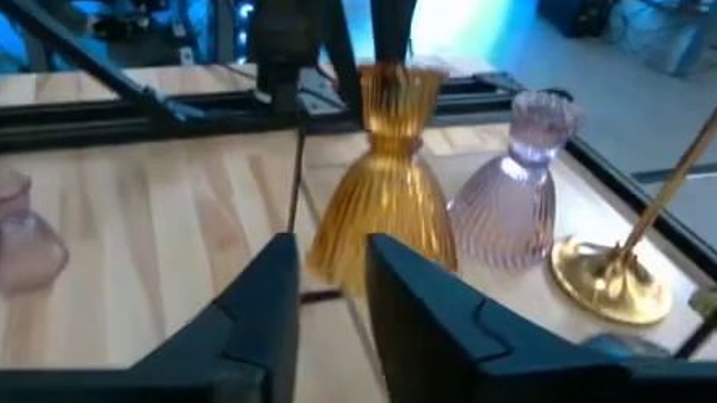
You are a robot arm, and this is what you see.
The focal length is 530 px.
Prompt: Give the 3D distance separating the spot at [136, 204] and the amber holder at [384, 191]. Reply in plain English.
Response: ~382 mm

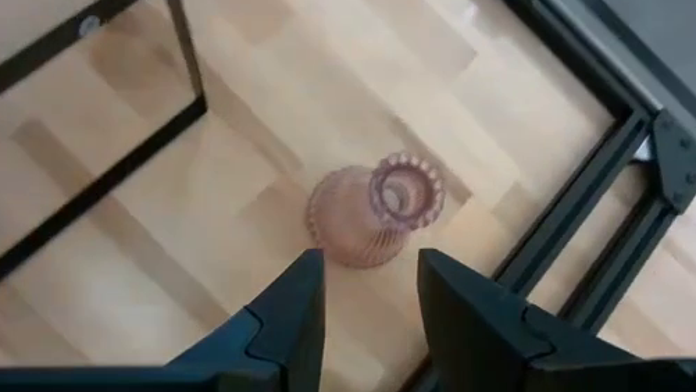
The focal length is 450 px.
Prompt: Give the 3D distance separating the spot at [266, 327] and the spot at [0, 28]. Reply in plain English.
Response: ~317 mm

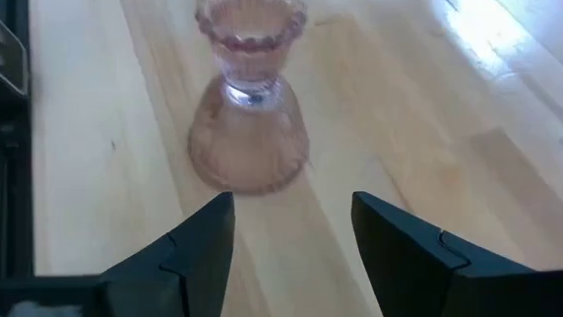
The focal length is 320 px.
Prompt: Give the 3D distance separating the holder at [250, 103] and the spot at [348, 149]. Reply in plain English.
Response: ~78 mm

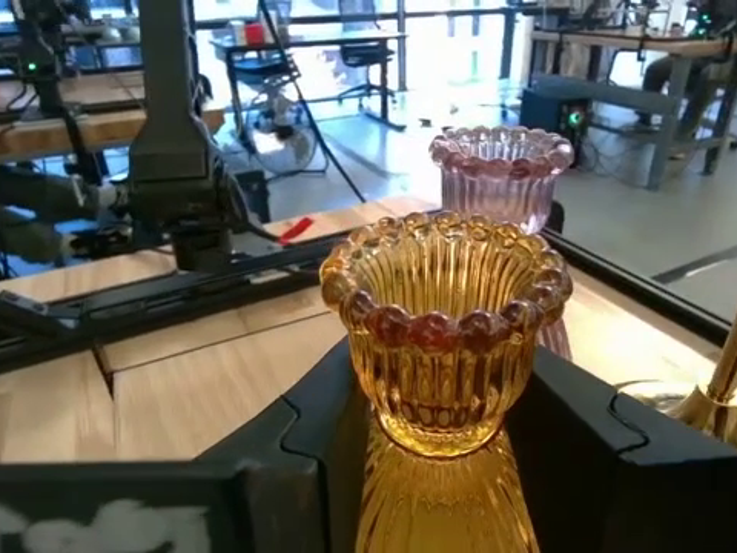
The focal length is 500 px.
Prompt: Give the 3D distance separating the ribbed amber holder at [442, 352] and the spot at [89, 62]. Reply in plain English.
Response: ~2485 mm

